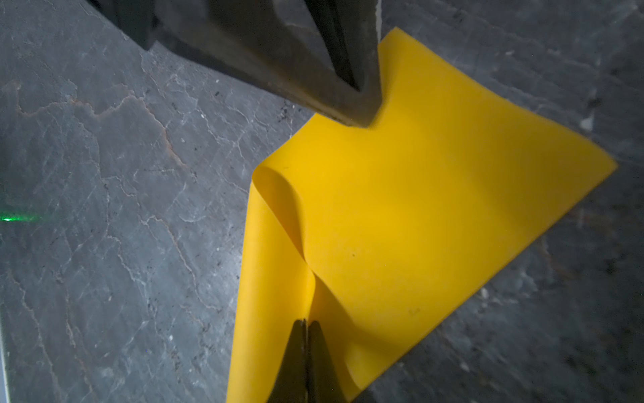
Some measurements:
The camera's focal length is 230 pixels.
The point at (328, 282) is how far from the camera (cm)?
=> 9.8 cm.
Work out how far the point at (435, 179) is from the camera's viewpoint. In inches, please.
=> 3.6 in.
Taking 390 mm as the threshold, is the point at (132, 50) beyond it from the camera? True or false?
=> False.
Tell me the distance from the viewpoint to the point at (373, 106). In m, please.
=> 0.098 m.
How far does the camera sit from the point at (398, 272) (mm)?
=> 90 mm.
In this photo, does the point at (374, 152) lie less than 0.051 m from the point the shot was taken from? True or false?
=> False.
